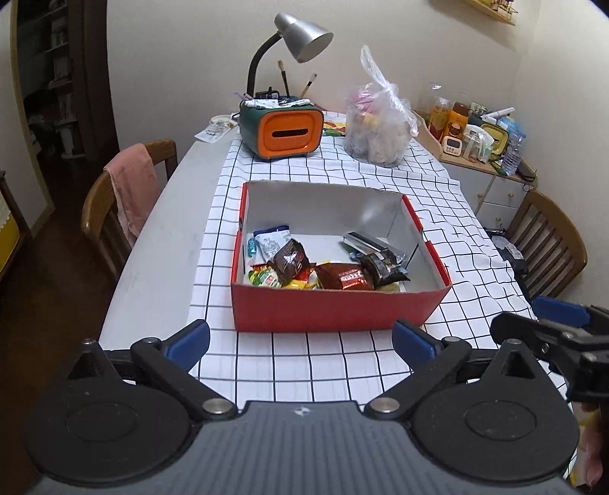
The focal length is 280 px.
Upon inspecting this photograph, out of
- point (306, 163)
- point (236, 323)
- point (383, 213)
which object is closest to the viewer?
point (236, 323)

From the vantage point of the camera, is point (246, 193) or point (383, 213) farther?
point (383, 213)

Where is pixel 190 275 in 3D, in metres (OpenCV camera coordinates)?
(-0.179, 0.035, 0.435)

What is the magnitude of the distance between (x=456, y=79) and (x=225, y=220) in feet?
3.728

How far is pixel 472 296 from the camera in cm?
46.4

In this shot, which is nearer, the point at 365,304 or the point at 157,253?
the point at 365,304

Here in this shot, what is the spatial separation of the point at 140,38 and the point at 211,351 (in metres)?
1.144

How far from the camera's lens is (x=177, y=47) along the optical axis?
0.790 meters

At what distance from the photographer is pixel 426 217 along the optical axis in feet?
2.049

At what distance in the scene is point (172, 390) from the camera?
0.215 feet

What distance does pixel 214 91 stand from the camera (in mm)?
940

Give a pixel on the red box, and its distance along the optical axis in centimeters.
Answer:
(335, 310), 34.1 centimeters

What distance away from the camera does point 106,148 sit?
226.7cm

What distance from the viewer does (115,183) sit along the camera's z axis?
600mm

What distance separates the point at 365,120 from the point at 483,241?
43.7cm

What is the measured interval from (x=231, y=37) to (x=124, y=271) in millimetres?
901

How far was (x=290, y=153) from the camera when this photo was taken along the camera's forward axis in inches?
28.44

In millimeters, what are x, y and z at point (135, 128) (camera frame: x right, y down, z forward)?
(-723, -542, 1002)
